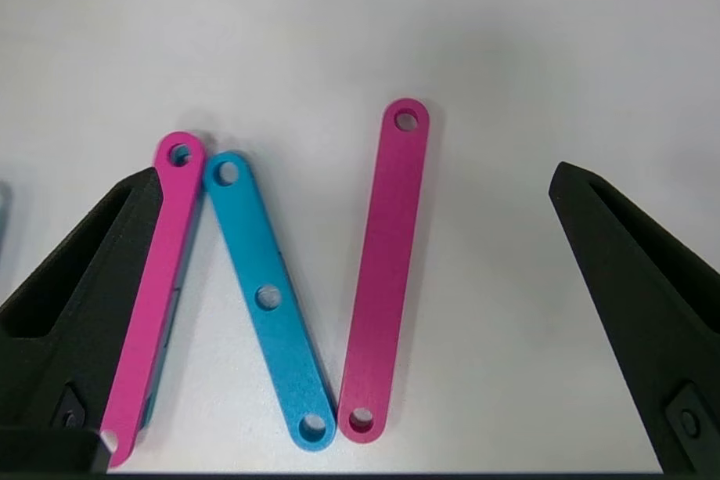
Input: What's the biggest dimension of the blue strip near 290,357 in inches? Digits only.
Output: 4.6
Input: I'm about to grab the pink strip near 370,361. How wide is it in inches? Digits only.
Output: 0.7
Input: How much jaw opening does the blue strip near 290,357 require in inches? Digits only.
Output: 0.7
